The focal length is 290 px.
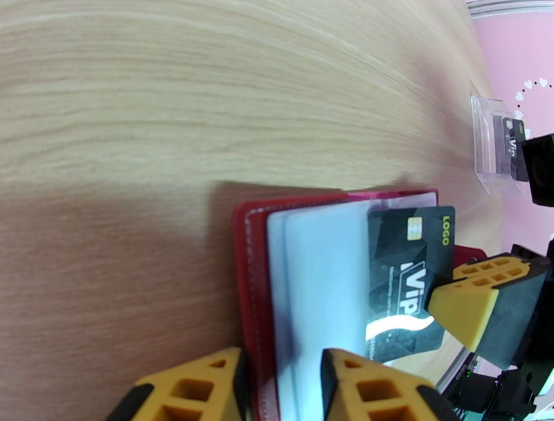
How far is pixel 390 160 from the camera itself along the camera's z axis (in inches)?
5.75

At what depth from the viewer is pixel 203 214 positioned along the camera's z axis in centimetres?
8.4

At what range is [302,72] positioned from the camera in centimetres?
10.5

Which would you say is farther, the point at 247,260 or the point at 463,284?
the point at 463,284

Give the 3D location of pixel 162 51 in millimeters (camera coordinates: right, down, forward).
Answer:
(-35, -49, 71)

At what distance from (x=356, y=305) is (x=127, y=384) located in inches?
3.75

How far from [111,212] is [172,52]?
0.166 ft

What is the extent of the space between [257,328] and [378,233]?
0.068 meters

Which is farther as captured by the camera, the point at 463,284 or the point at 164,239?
the point at 463,284

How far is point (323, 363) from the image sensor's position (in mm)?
87

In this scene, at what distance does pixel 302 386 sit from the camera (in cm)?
10.0

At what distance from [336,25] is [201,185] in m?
0.105

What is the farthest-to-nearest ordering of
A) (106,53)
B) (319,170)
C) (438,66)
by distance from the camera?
(438,66)
(319,170)
(106,53)

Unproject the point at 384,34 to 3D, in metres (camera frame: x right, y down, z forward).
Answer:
(0.066, -0.114, 0.146)

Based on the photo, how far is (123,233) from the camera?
6.9 centimetres

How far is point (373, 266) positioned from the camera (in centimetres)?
12.4

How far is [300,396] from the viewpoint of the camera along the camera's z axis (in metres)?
0.099
